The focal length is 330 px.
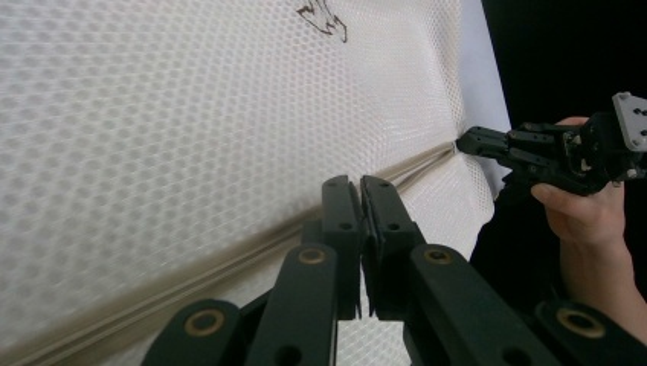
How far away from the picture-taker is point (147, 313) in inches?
3.96

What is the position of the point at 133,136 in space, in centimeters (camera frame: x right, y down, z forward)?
(-6.1, -1.5, 10.6)

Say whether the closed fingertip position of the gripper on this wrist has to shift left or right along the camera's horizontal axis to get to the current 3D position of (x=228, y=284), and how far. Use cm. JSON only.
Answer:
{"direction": "left", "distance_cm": 3.9}

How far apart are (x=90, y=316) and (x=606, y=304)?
48.1cm

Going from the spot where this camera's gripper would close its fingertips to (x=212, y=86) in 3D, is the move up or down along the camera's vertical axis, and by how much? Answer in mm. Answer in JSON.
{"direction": "up", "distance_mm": 46}

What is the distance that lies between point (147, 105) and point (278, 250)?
0.069 m

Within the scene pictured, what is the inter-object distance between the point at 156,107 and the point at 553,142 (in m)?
0.335

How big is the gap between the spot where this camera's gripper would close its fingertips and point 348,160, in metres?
0.072

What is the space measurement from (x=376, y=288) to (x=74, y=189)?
0.288ft

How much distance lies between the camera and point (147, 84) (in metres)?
0.111

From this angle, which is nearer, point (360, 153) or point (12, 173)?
point (12, 173)

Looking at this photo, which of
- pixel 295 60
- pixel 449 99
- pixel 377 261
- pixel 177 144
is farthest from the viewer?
pixel 449 99

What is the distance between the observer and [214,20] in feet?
0.437

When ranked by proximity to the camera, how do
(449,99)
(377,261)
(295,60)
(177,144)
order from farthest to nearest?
(449,99) > (295,60) > (177,144) > (377,261)

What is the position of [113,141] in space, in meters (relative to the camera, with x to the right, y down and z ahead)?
(-0.065, -0.013, 0.102)

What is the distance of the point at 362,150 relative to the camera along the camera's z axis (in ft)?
0.635

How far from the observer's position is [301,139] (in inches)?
6.27

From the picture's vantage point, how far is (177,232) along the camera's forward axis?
0.369 feet

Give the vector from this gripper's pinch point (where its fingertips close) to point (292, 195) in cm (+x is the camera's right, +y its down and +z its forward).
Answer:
(-2.4, -0.2, 3.4)

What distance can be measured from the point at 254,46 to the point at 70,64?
71 millimetres

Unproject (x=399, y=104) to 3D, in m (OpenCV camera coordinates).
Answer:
(0.054, -0.056, 0.236)

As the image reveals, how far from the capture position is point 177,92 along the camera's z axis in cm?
11.9

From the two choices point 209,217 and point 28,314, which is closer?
point 28,314

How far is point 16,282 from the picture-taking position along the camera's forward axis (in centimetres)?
8.2

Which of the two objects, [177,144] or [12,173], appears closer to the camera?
[12,173]

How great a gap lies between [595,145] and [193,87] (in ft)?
1.042

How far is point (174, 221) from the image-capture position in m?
0.112
